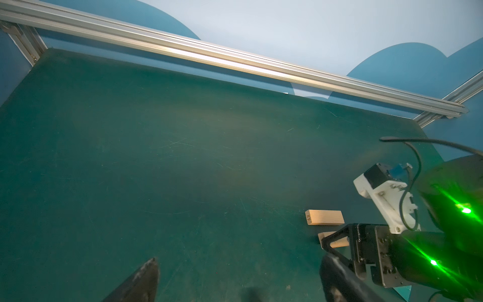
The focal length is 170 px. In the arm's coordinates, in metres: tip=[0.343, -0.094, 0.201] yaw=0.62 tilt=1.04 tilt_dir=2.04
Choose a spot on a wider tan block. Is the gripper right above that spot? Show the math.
Wider tan block: at (319, 217)
Going straight down, the gripper lands at: (204, 271)
Gap right in the picture ≈ 0.210 m
Gap up in the picture ≈ 0.082 m
Picture right, in the arm's axes = (cos(yaw), sin(yaw)) = (cos(0.62), sin(0.62)) = (0.814, 0.581)
Picture up, in the arm's axes = (-sin(yaw), cos(yaw)) = (-0.581, 0.814)
Move = gap right × picture right + gap up × picture up = 0.210 × (0.814, 0.581) + 0.082 × (-0.581, 0.814) = (0.123, 0.189) m
Goal = tip + move = (0.343, -0.094) + (0.123, 0.189) = (0.466, 0.095) m
Length of the move = √(0.123² + 0.189²) = 0.225 m
Lined up (within 0.02 m)? 0.225 ≥ 0.02, so no
